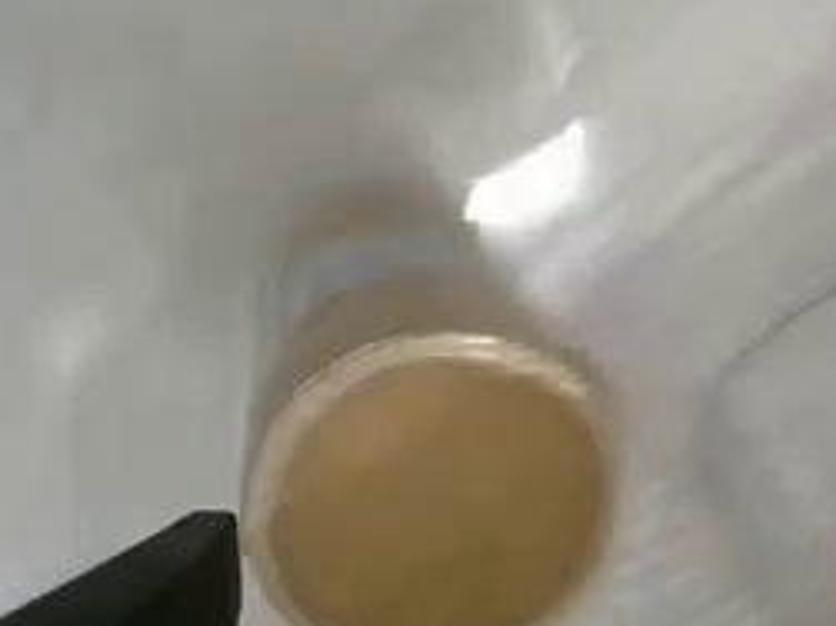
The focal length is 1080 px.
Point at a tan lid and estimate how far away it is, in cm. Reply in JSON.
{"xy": [427, 497], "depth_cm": 16.2}
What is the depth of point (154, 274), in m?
0.257
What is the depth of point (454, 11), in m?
0.246
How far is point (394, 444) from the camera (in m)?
0.158
